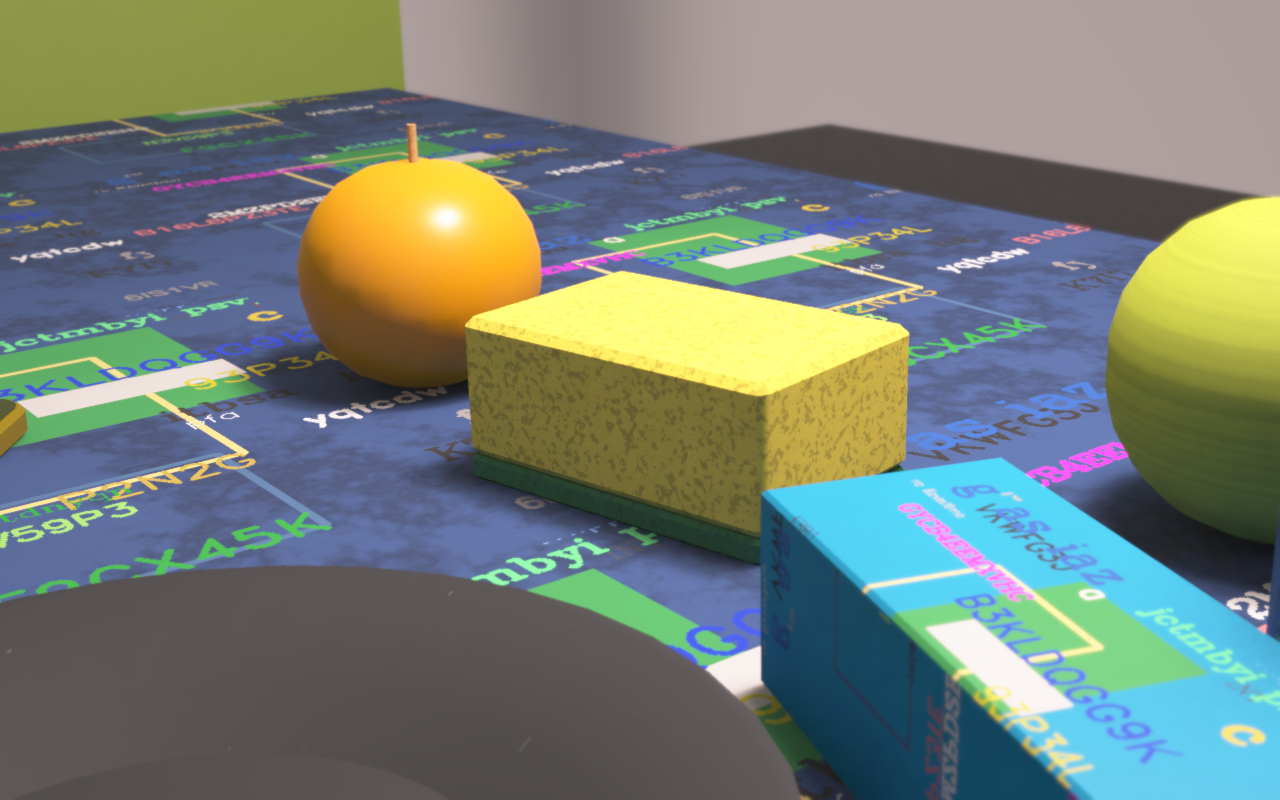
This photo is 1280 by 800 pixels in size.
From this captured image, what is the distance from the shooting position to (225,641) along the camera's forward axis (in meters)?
0.287

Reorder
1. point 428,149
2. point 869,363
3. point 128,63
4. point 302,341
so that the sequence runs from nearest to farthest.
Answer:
point 869,363
point 302,341
point 428,149
point 128,63

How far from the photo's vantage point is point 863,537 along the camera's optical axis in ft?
0.868

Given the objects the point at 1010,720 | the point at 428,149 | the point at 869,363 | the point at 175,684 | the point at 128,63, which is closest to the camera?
the point at 1010,720

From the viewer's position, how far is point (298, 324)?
1.731 feet

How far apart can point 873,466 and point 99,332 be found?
0.894ft

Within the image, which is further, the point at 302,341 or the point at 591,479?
the point at 302,341

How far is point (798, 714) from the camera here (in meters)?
0.280

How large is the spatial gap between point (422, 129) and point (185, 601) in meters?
0.617

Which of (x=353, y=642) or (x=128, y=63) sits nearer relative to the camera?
(x=353, y=642)

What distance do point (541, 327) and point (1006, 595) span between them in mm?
158

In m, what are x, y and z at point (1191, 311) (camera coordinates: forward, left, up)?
(0.325, -0.108, 0.017)

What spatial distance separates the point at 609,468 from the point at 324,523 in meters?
0.065

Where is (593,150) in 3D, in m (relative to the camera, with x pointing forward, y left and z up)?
(0.811, 0.023, 0.121)

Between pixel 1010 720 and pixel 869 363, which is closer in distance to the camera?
pixel 1010 720

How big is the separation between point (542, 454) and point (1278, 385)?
0.157m

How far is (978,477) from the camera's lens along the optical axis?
28.8cm

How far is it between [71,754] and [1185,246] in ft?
0.755

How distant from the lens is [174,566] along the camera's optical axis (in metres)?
0.352

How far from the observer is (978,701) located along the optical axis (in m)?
0.216

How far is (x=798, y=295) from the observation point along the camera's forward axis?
0.547m

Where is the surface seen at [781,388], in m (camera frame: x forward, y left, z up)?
(0.336, -0.028, 0.002)

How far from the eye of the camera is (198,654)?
0.285 metres
